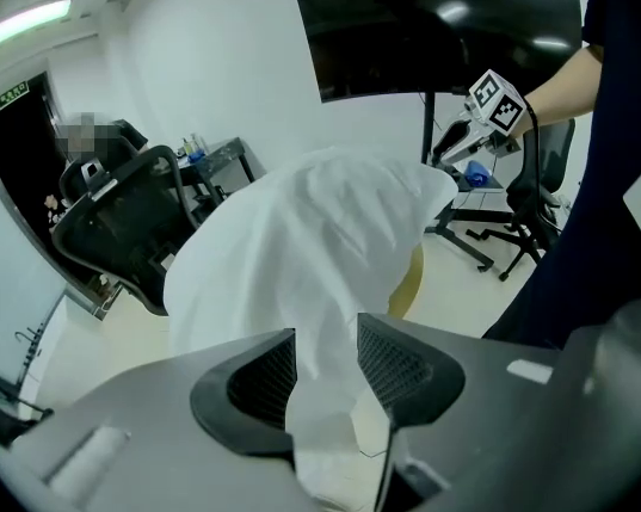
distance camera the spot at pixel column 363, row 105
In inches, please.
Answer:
Its depth is about 33.4 inches.
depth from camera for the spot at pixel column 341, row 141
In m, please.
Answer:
1.073 metres.
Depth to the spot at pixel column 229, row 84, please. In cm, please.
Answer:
87.0 centimetres.
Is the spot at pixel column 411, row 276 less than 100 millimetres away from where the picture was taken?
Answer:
no
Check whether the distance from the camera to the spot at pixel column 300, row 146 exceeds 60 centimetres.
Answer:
yes
